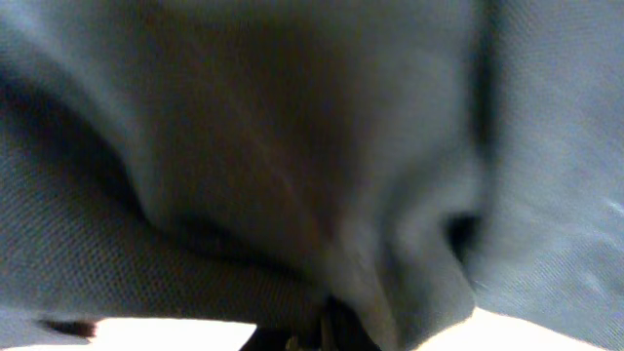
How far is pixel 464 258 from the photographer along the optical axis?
135mm

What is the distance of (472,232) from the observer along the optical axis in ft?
0.43

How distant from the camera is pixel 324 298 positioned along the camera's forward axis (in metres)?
0.07

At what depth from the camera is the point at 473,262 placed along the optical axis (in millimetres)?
136

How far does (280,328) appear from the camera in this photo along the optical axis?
0.199ft

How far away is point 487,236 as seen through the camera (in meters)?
0.13

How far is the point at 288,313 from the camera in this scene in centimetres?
6.7

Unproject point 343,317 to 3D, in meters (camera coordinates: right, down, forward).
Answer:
(0.007, 0.029, 0.064)

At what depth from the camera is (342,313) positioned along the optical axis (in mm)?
66

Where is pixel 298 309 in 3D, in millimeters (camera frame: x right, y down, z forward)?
(-2, 30, 70)

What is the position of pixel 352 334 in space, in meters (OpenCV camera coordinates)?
(0.008, 0.030, 0.058)

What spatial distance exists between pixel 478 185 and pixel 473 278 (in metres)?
0.04

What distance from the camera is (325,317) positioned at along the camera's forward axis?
66 millimetres
